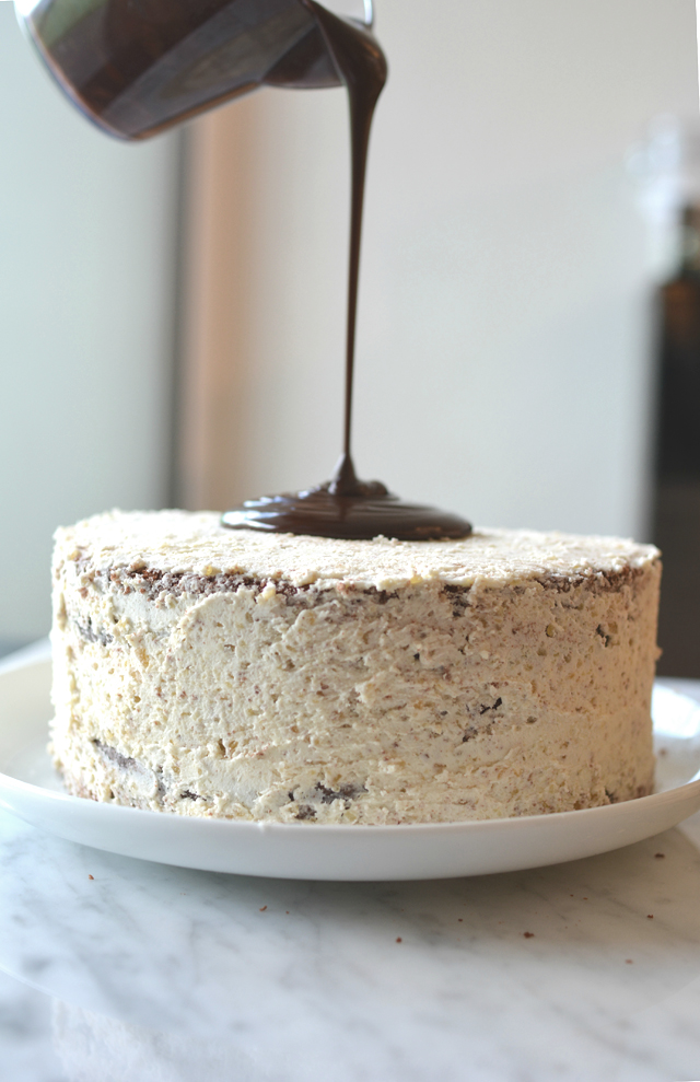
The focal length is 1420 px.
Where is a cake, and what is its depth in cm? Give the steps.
Location: (349, 673)
Edge pixels: (56, 664), (651, 682)
Apparent span = √((651 - 56)² + (682 - 664)²) = 595 px
Real span ≈ 21.0 cm
Distance from the camera = focal length · real span / apparent span = 1420 · 21.0 / 595 = 50.1 cm
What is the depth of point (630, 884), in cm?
49.8
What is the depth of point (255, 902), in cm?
47.2
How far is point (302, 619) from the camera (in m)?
0.485
